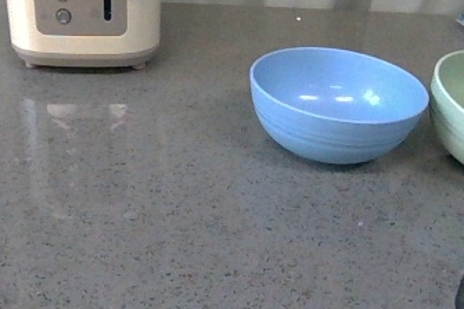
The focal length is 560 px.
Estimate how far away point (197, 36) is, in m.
0.67
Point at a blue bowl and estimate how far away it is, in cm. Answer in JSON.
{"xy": [334, 104], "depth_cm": 48.7}
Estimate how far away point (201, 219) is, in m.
0.37
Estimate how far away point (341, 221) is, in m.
0.37
